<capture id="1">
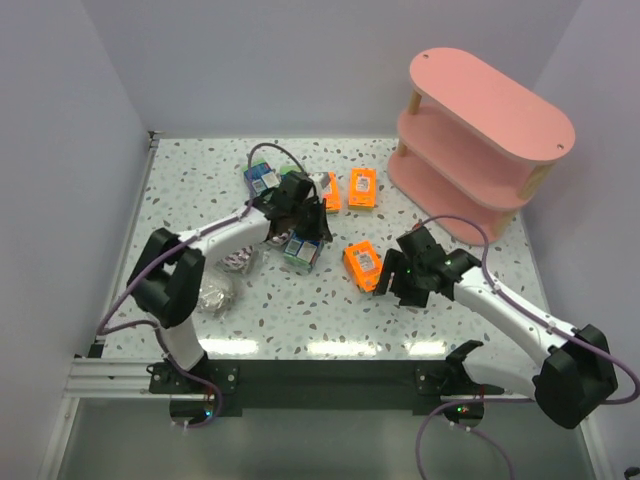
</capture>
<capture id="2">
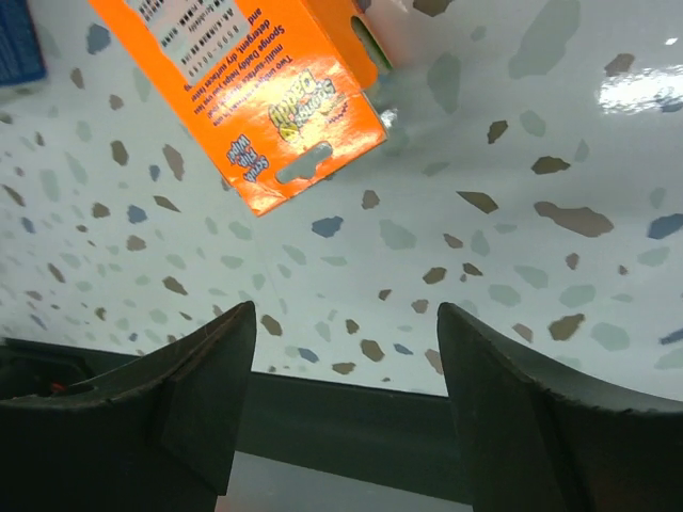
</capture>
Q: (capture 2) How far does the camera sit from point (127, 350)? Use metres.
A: 0.378 meters
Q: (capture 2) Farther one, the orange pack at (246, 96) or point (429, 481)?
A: point (429, 481)
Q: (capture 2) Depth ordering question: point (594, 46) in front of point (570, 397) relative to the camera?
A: nope
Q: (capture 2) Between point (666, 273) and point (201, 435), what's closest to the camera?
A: point (201, 435)
